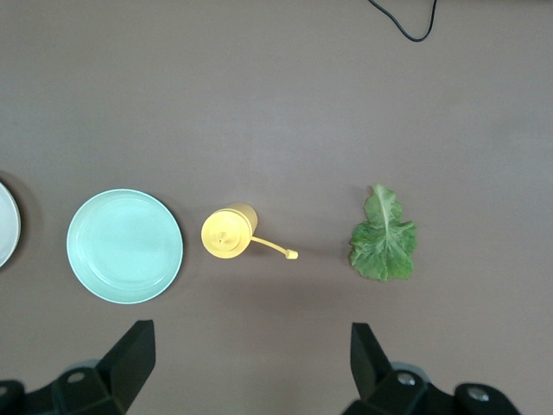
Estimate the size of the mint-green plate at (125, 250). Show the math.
Physical size ~ 19.7 cm
Edges: (66, 246), (182, 246)
Size in pixels = 182 - 66 = 116 px
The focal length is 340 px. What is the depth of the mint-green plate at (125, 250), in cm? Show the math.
Distance from the camera = focal length * physical size / size in pixels = 340 * 19.7 / 116 = 57.7 cm
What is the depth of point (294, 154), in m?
0.58
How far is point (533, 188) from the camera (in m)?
0.58
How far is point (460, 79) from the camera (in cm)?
56.9
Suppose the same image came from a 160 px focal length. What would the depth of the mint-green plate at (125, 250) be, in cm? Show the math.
Distance from the camera = focal length * physical size / size in pixels = 160 * 19.7 / 116 = 27.2 cm
